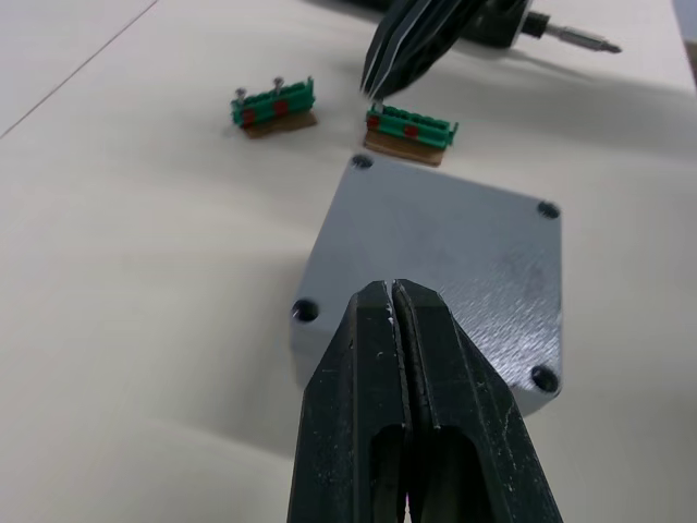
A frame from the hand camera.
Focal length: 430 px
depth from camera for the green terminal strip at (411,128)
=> 24.0 centimeters
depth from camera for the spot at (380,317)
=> 7.5 centimeters
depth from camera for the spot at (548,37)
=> 33.4 centimeters
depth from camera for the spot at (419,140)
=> 24.3 centimeters
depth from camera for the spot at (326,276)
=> 12.5 centimeters
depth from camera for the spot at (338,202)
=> 14.3 centimeters
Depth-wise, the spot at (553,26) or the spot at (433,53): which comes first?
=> the spot at (433,53)
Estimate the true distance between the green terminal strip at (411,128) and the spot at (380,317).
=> 18.7 centimeters
